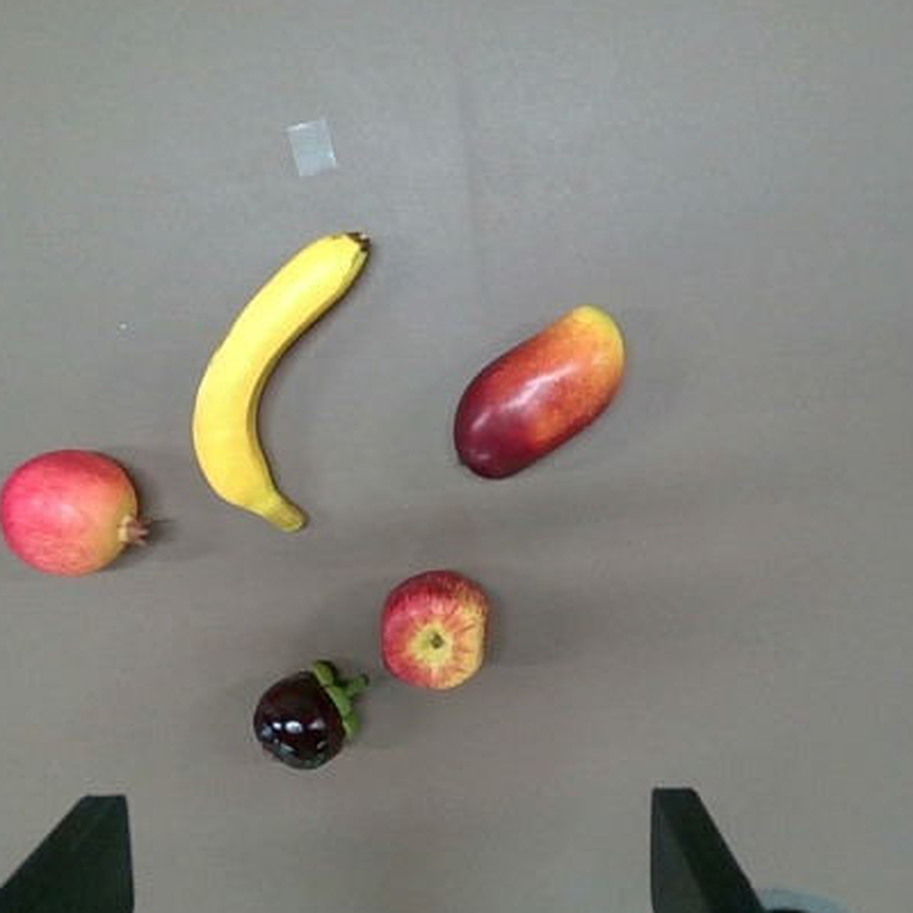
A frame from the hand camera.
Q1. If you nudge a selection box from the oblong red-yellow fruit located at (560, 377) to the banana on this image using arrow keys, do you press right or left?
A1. left

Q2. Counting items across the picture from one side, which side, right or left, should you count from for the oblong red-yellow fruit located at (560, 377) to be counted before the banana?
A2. right

